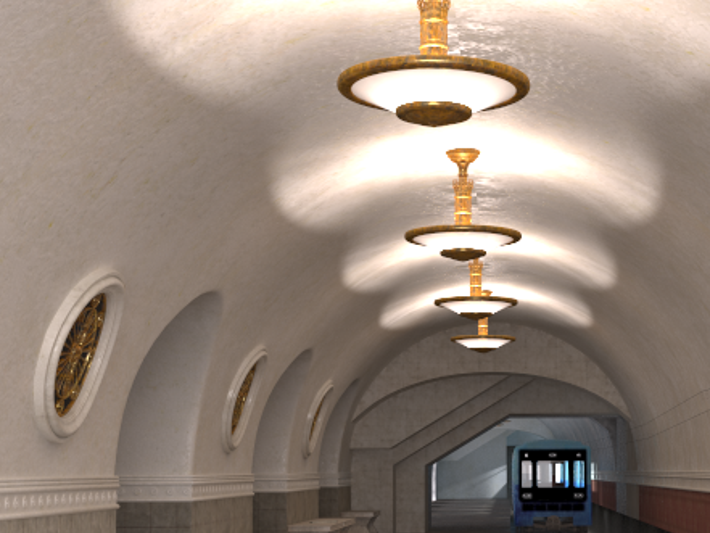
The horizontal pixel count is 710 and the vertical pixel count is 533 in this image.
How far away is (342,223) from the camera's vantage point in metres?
14.1

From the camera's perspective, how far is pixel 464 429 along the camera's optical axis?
94.4ft

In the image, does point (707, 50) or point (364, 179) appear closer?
point (707, 50)

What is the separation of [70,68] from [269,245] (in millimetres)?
5819

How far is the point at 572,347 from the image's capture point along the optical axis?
26.3m

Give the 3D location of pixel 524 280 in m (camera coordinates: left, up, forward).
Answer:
(-2.41, -0.20, 20.31)

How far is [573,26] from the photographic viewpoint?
8609 mm

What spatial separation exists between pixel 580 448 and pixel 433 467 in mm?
21918

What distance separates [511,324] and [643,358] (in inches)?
254

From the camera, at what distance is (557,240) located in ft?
53.1

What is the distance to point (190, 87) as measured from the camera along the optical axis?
343 inches

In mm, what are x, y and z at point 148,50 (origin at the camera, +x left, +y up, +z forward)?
(1085, 1143, 7891)

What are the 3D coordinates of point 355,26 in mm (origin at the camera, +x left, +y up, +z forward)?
(-10, 1448, 8827)

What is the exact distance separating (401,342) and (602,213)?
38.9ft

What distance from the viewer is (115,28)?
292 inches

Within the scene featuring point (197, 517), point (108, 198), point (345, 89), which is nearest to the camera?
point (345, 89)

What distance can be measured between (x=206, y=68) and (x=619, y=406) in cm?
1878

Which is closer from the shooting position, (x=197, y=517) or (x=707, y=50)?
(x=707, y=50)

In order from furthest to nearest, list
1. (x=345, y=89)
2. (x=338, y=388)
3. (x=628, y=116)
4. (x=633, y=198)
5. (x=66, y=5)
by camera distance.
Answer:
(x=338, y=388), (x=633, y=198), (x=628, y=116), (x=345, y=89), (x=66, y=5)

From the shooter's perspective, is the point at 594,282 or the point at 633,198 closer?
the point at 633,198

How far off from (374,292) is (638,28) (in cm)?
1093

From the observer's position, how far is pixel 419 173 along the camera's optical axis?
13.1 metres

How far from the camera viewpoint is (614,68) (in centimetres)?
914
